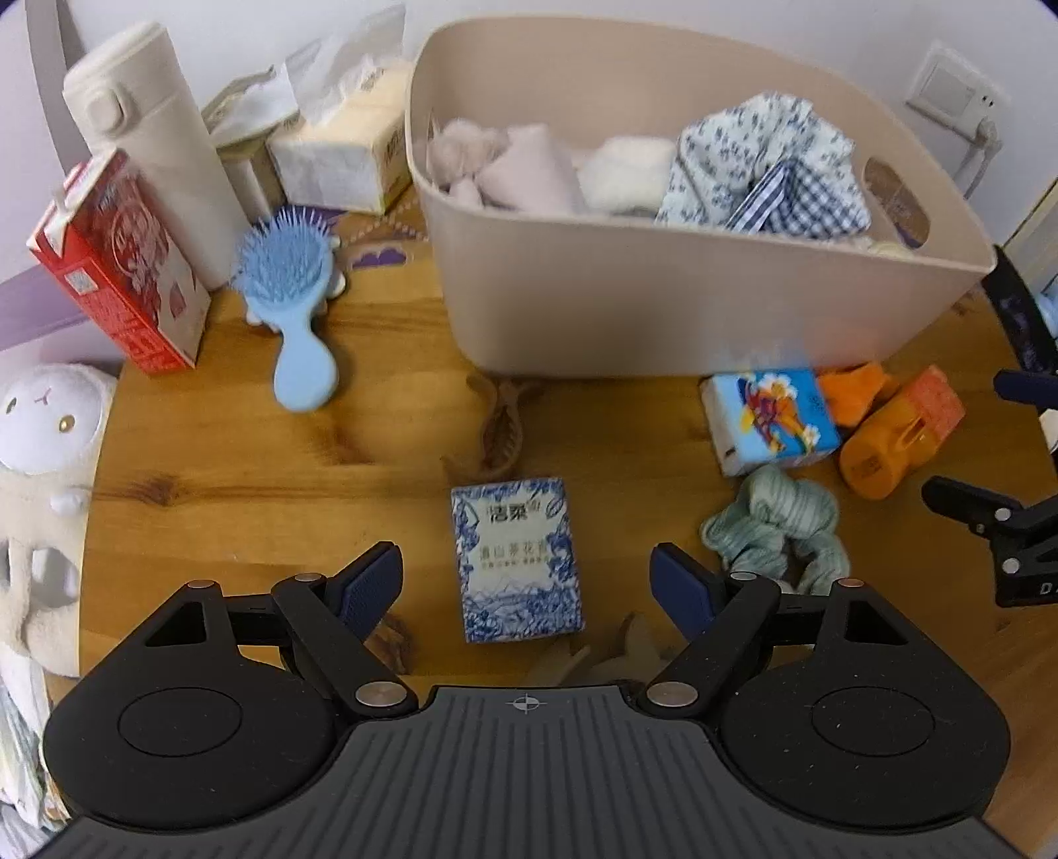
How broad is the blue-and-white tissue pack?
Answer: 1.8 in
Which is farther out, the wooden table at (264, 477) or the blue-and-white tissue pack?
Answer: The wooden table
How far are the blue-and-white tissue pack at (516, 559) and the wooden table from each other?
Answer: 5.3 in
